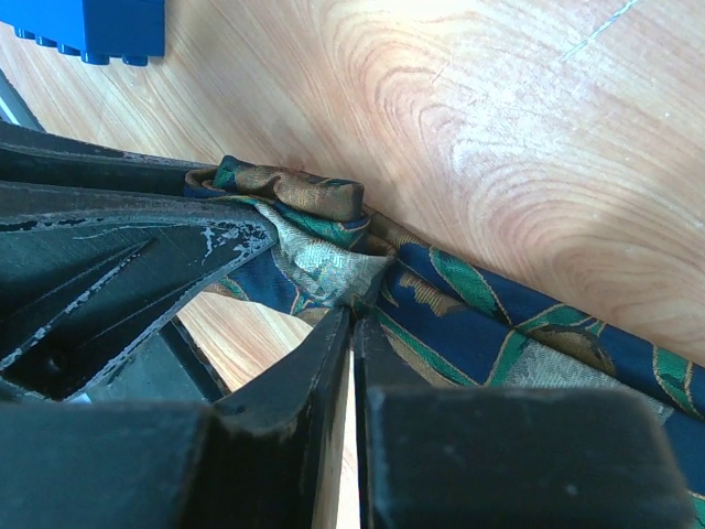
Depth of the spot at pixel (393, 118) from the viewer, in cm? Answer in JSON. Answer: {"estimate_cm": 14.2}
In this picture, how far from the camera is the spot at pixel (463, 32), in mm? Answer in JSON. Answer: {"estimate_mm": 123}
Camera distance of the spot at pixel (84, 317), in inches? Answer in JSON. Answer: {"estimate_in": 5.4}
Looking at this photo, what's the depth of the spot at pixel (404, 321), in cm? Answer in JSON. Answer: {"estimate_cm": 14.6}
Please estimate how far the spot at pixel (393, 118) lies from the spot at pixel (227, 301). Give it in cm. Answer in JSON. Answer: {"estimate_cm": 11.8}
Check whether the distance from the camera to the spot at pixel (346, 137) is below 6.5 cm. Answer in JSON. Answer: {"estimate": false}
